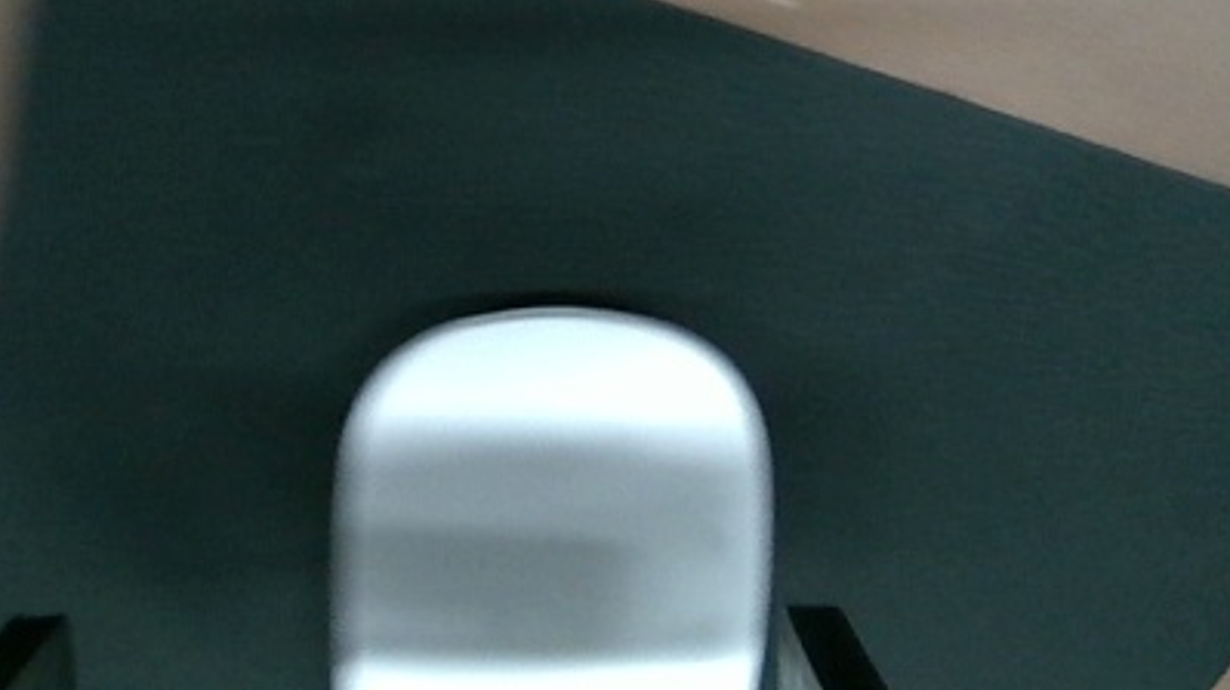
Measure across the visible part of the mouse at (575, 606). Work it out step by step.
True span ~ 6.2 cm
Opposite edges: (331, 606), (769, 606)
Apparent span = 769 - 331 = 438 px
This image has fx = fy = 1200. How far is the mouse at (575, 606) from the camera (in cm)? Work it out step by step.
Depth = focal length * true span / apparent span = 1200 * 6.2 / 438 = 17.0 cm
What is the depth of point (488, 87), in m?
0.161
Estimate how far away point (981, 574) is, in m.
0.194
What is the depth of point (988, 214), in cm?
16.9
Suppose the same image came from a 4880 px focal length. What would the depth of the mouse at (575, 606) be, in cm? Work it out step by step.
Depth = focal length * true span / apparent span = 4880 * 6.2 / 438 = 69.1 cm
